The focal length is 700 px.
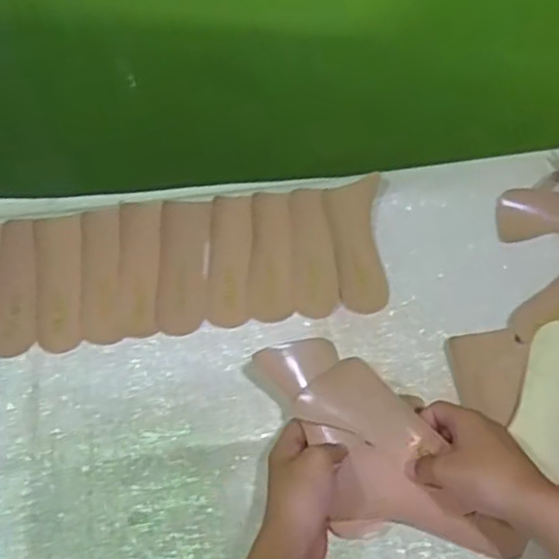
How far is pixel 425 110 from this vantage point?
109.3 cm

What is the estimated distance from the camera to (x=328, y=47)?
1.083 metres

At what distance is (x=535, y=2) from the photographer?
3.180 feet

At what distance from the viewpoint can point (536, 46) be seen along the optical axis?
99.8cm

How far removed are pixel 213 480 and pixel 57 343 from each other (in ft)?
0.616

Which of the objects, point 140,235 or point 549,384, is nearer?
point 549,384

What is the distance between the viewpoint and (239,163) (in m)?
1.239

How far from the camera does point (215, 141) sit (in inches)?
48.34

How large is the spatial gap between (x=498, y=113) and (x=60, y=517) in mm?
841

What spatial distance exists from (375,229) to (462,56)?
471 mm

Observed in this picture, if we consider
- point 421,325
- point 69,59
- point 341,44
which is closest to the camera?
point 421,325

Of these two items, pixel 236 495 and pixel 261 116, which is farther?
pixel 261 116

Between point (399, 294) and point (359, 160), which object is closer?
point (399, 294)

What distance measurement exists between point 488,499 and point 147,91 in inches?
37.40

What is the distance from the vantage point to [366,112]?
1128 millimetres

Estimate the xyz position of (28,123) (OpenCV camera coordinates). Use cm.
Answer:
(-45.5, -28.2, 127.3)

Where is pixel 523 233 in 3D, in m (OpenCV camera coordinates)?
(0.236, -0.045, 0.683)

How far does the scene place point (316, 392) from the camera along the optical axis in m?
0.522

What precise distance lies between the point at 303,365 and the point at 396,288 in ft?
0.577

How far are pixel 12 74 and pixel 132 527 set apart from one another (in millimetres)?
946

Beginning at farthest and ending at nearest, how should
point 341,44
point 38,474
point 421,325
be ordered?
point 341,44, point 421,325, point 38,474

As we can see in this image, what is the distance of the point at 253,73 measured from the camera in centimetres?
114.5

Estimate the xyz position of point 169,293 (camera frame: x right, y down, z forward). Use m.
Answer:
(-0.102, 0.013, 0.650)
